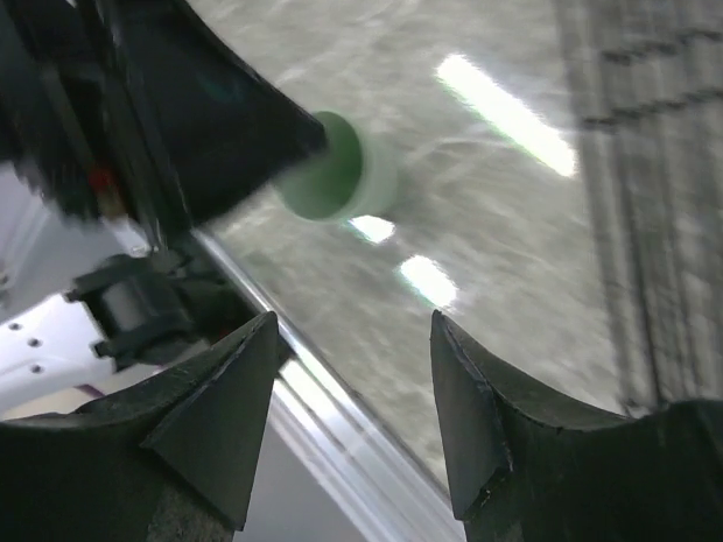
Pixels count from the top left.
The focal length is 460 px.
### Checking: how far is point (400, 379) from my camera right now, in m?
Around 0.414m

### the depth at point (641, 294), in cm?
Around 33.2cm

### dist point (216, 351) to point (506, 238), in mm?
Around 304mm

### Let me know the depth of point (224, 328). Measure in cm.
Around 44.9cm

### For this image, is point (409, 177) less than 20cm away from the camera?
No

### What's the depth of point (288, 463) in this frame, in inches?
Around 18.3in

